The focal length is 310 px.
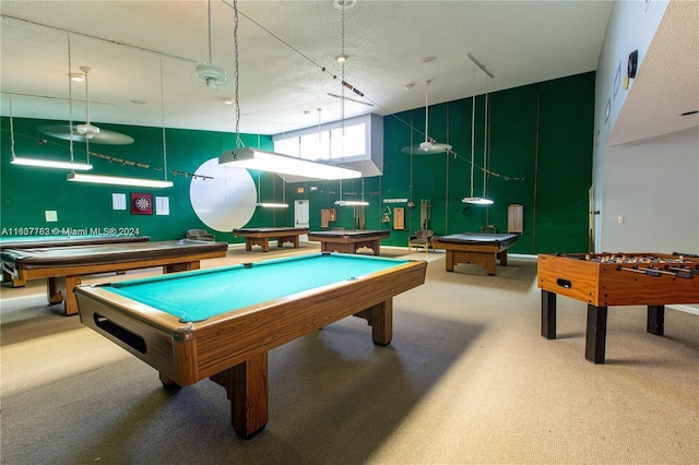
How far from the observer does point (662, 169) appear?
14.1 ft

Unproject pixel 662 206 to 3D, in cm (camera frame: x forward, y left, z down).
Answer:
(429, -434, -36)

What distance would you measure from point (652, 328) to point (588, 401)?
179 centimetres

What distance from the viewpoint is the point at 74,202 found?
24.6 ft

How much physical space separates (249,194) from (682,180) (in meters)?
10.7

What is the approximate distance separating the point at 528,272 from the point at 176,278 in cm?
609

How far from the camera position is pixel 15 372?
2279 mm

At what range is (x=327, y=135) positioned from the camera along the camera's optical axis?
33.4ft

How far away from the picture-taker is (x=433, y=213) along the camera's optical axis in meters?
9.29

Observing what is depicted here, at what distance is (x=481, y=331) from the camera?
10.0 ft

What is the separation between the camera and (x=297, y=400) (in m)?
1.92

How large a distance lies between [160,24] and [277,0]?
1579 mm

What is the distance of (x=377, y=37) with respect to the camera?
15.4 feet

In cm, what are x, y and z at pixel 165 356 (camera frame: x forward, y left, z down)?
(124, 74, 50)

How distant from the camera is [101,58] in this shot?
4.52 metres

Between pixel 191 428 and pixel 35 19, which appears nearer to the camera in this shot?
pixel 191 428

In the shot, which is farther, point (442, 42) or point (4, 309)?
point (442, 42)

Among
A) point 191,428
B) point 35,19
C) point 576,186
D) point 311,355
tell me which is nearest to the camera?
point 191,428

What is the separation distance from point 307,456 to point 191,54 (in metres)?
5.49

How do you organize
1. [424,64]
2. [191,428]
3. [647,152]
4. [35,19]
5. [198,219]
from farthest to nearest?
[198,219] > [424,64] > [647,152] > [35,19] > [191,428]

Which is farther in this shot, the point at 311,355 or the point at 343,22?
the point at 343,22

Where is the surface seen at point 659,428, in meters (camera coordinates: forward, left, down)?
(1.66, -1.66, 1.05)

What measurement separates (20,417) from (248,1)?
433 cm
